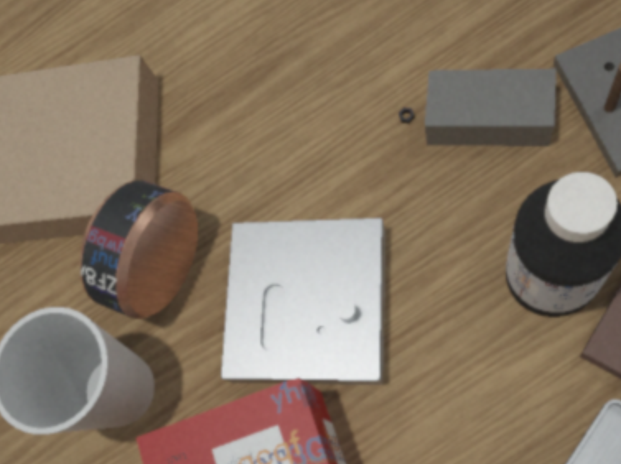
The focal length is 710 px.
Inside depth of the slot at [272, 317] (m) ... 0.006
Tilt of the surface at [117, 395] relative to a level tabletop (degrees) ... 83
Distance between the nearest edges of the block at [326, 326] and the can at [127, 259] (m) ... 0.024
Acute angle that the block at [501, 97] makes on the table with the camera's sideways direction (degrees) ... 6
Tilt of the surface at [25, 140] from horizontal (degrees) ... 0
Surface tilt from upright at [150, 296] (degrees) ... 0
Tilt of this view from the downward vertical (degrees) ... 23
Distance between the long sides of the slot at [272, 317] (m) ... 0.015
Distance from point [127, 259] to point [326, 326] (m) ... 0.126
